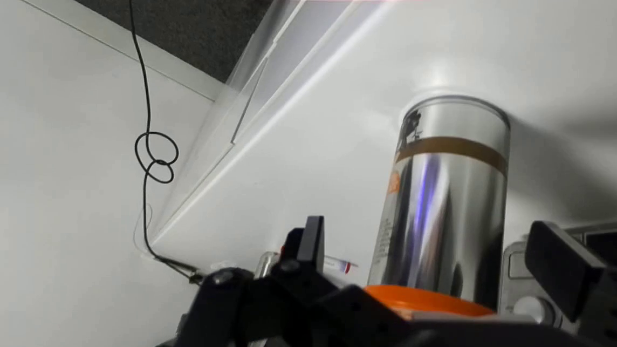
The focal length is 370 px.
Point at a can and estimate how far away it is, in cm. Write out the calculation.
Location: (447, 216)
Endpoints: (388, 184), (505, 207)
Size in the image = sqrt((505 - 388)**2 + (207 - 184)**2) = 119 px
Real size ~ 6.9 cm
Distance = focal length * real size / size in the image = 370 * 6.9 / 119 = 21.5 cm
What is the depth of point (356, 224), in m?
0.505
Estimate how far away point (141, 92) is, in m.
1.699
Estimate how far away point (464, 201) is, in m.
0.202
